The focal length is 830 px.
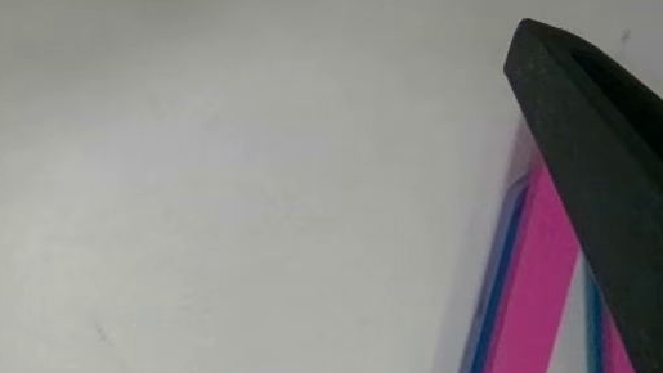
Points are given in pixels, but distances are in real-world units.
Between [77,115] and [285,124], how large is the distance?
0.182ft

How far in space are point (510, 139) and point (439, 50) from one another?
3.7cm

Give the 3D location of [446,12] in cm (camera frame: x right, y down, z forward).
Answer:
(3.0, -4.7, 23.4)

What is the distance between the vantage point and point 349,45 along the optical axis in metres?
0.224

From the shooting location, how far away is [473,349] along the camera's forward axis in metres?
0.275

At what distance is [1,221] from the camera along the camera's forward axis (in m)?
0.196

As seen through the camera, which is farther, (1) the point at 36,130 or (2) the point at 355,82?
(2) the point at 355,82

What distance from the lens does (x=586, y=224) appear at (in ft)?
0.369

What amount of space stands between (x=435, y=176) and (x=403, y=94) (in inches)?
1.07

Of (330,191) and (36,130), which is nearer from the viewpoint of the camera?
(36,130)

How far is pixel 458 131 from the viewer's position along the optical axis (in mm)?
248

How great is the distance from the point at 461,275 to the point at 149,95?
0.366 ft

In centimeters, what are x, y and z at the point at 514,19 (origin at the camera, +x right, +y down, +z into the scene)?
(4.9, -4.7, 24.4)

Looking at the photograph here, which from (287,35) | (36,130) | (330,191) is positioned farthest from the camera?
(330,191)

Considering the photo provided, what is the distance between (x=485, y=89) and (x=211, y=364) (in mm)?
108

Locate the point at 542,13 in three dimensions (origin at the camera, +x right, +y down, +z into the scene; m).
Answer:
(0.057, -0.049, 0.247)

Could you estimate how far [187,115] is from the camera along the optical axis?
0.210m

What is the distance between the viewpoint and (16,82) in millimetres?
187

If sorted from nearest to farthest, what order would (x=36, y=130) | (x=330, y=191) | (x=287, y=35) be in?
(x=36, y=130) < (x=287, y=35) < (x=330, y=191)

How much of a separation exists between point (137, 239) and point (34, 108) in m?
0.045

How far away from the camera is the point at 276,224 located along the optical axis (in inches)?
9.11

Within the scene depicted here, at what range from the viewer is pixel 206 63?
208 mm
